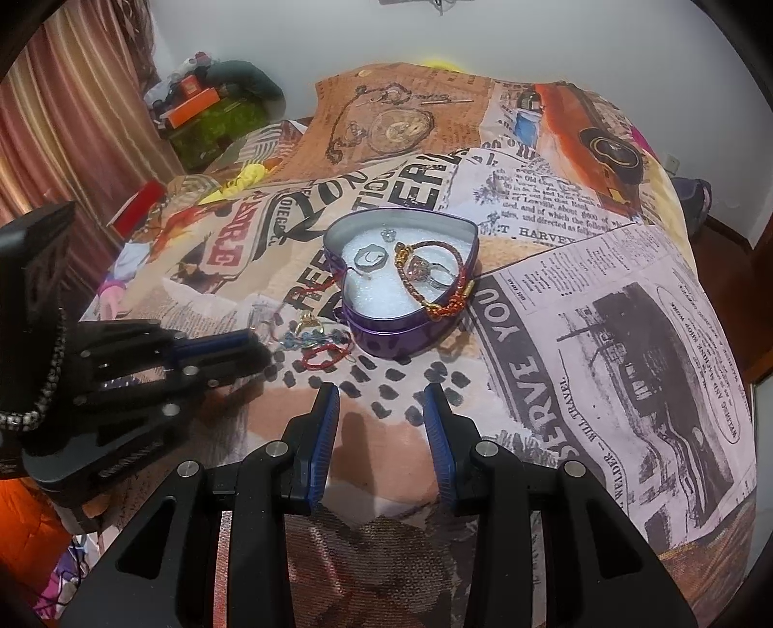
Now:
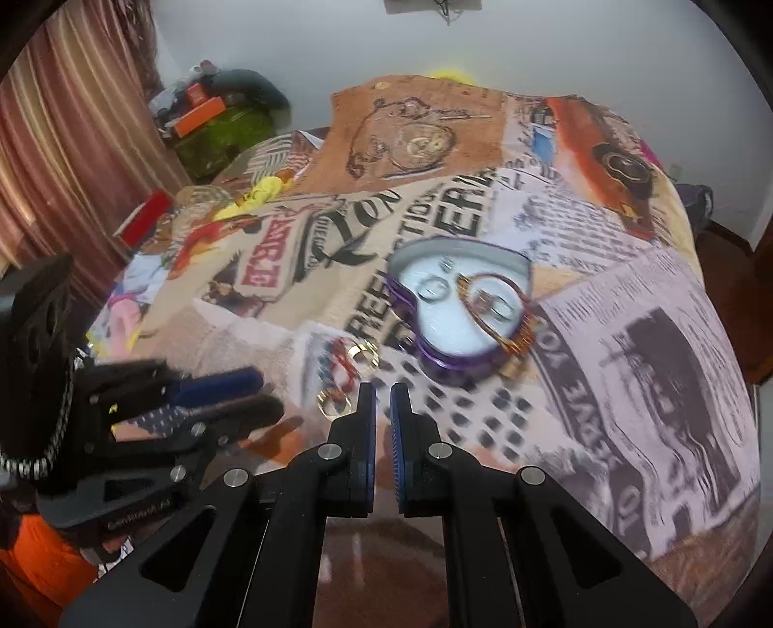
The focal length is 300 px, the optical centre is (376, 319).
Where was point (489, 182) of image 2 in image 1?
[457, 160]
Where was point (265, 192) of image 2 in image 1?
[247, 179]
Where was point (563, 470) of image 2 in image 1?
hidden
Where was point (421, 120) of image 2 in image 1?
[401, 105]
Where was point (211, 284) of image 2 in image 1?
[180, 264]
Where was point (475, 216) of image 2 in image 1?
[433, 190]
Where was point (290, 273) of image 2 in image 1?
[252, 252]
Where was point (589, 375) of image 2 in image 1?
[544, 351]
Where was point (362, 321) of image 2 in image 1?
[302, 292]
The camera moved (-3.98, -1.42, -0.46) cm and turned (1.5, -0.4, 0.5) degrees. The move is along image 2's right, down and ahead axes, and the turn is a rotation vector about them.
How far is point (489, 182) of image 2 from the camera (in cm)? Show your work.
In image 1: (457, 160)
Lens distortion: too large to triangulate
Depth by eye ≈ 30.3 cm
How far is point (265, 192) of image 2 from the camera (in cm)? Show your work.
In image 1: (247, 179)
Lens distortion: too large to triangulate
Depth by eye ≈ 55.9 cm
